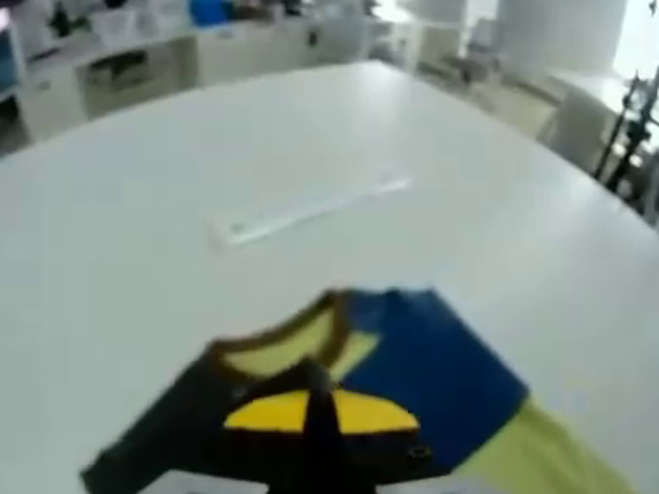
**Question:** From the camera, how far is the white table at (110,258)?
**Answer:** 14.1 in.

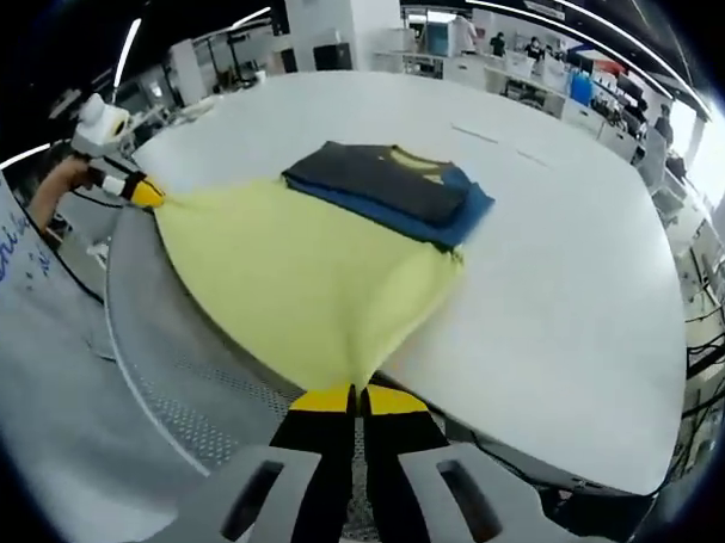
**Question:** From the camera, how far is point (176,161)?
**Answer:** 23.9 in.

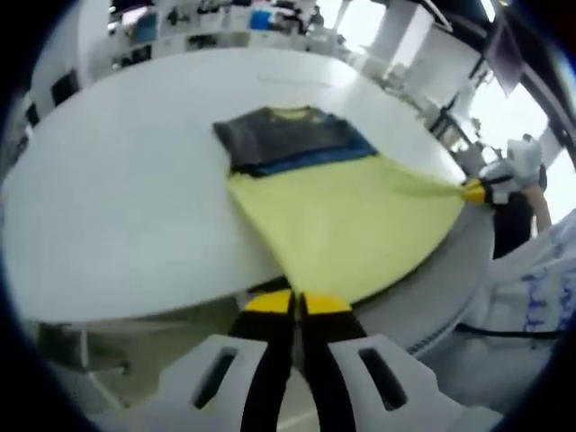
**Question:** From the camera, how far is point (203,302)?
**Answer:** 7.3 in.

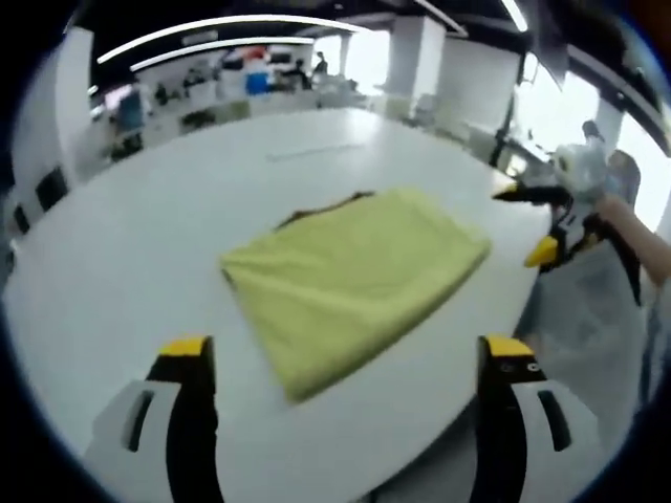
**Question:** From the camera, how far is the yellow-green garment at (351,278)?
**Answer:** 10.3 in.

